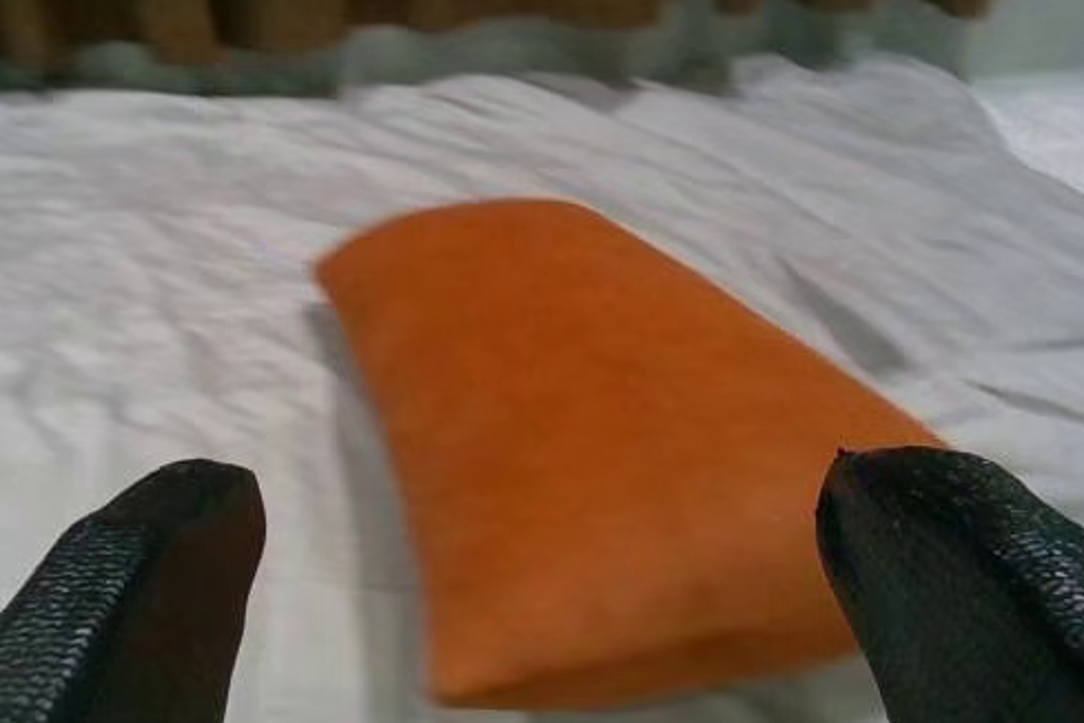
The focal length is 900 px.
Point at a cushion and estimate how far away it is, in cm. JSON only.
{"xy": [615, 444], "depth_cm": 35.3}
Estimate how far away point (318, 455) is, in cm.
56.5
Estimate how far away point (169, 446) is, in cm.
58.3
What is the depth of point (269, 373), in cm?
64.5
